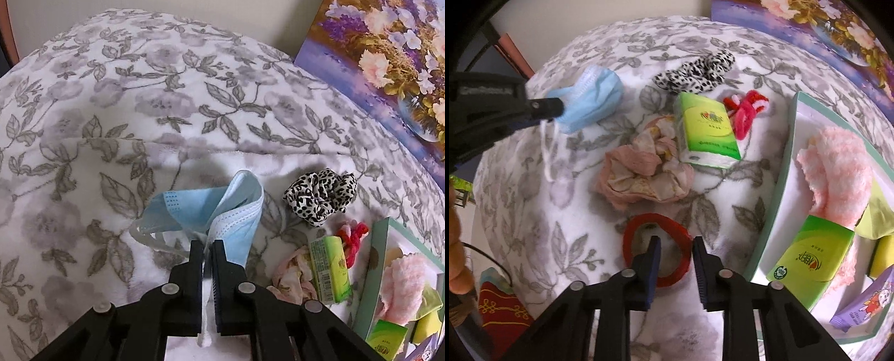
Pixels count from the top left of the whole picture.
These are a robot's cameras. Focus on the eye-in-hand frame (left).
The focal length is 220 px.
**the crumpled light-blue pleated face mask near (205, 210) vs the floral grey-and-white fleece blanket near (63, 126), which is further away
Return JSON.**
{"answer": "floral grey-and-white fleece blanket"}

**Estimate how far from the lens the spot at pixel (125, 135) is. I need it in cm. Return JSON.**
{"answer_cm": 21.7}

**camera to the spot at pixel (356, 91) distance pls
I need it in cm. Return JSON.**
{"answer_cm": 36.1}

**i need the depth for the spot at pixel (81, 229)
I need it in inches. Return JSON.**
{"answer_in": 6.4}

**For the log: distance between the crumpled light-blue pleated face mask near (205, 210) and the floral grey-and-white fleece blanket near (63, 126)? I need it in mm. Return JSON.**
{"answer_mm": 213}

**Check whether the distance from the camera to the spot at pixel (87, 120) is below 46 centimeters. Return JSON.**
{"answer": true}

